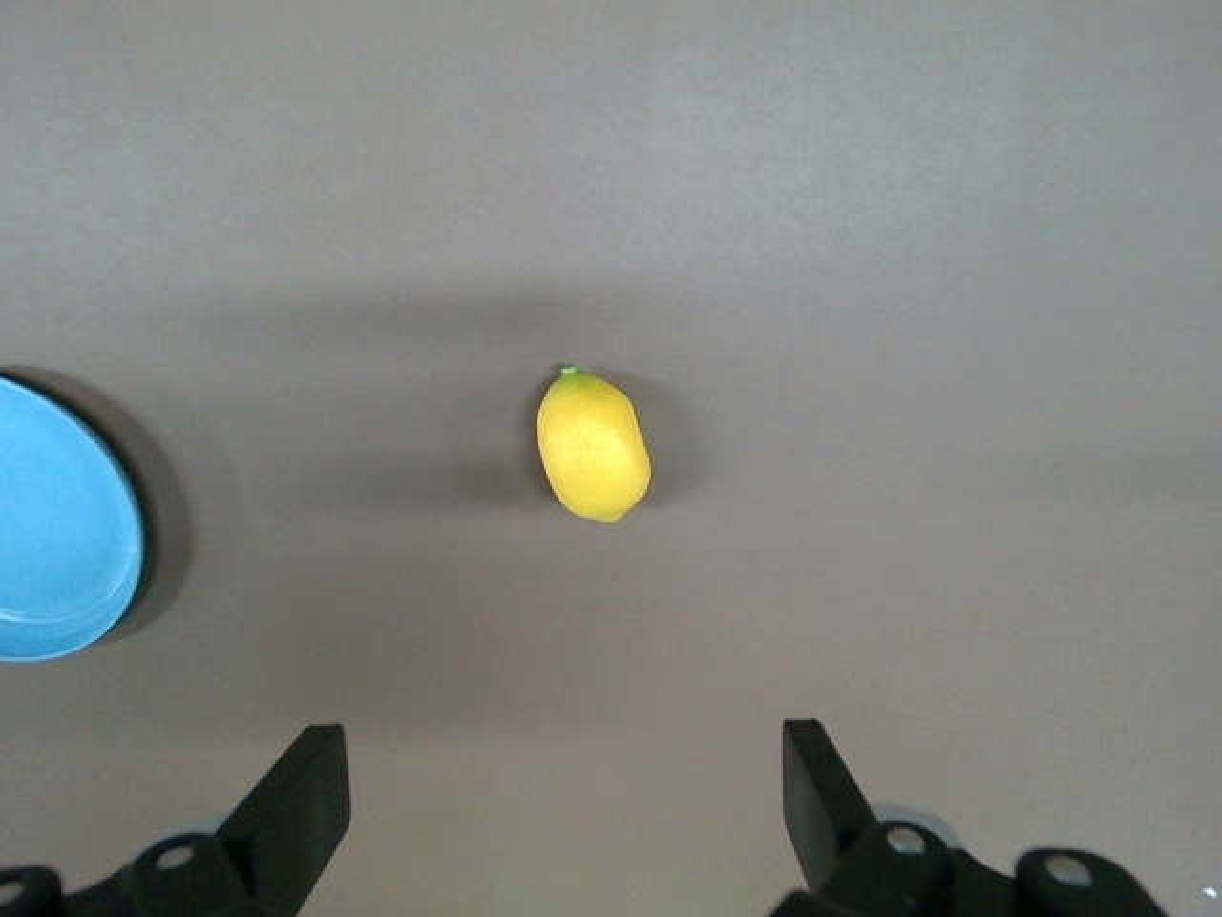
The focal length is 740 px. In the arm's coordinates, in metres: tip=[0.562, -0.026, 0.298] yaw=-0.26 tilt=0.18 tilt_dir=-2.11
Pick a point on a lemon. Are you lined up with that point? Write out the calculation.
Lemon: at (592, 444)
Going straight down, the gripper lands at: (613, 439)
Offset right in the picture ~ -0.011 m
Offset up in the picture ~ -0.003 m
Picture right, in the arm's axes = (cos(yaw), sin(yaw)) = (cos(-0.26), sin(-0.26)) = (0.966, -0.257)
Picture up, in the arm's axes = (-sin(yaw), cos(yaw)) = (0.257, 0.966)
Move = offset right * picture right + offset up * picture up = -0.011 * (0.966, -0.257) + (-0.003) * (0.257, 0.966) = (-0.011, 0.000) m
Goal = tip + move = (0.562, -0.026) + (-0.011, 0.000) = (0.551, -0.026) m
Length of the move = sqrt((-0.011)**2 + 0.000**2) = 0.011 m
Lined up (within 0.02 m)? 0.011 < 0.02, so yes
